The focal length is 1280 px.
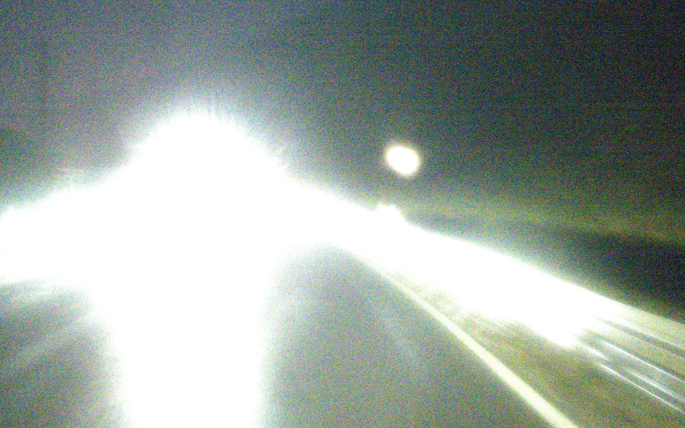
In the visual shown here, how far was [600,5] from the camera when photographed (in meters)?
63.0

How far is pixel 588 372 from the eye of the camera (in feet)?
34.3

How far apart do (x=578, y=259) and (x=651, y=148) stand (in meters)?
8.56

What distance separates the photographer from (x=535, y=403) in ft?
31.0

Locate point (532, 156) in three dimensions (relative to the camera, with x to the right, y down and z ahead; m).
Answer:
(6.37, -1.92, 42.89)

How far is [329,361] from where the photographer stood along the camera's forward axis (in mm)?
11759

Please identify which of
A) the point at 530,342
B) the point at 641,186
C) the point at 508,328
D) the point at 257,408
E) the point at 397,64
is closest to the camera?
the point at 257,408

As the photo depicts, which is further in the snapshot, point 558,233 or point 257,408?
point 558,233

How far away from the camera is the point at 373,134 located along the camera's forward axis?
39927mm

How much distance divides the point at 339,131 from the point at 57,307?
23.7 m

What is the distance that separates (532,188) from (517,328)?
23.0m

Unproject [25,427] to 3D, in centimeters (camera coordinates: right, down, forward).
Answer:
(-207, 139, 837)

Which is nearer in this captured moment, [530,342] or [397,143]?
[530,342]

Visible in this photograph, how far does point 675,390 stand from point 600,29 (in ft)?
180

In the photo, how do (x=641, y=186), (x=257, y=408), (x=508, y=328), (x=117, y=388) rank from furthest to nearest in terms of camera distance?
(x=641, y=186) > (x=508, y=328) > (x=117, y=388) > (x=257, y=408)

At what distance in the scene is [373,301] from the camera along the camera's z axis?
39956mm

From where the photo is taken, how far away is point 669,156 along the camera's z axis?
26361 millimetres

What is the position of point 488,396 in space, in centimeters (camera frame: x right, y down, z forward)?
(115, 143, 1011)

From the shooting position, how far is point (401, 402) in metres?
9.43

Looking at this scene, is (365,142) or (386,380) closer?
(386,380)

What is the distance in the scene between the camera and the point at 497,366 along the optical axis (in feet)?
37.4

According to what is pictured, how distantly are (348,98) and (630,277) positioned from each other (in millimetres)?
23560

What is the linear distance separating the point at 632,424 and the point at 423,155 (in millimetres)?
31636
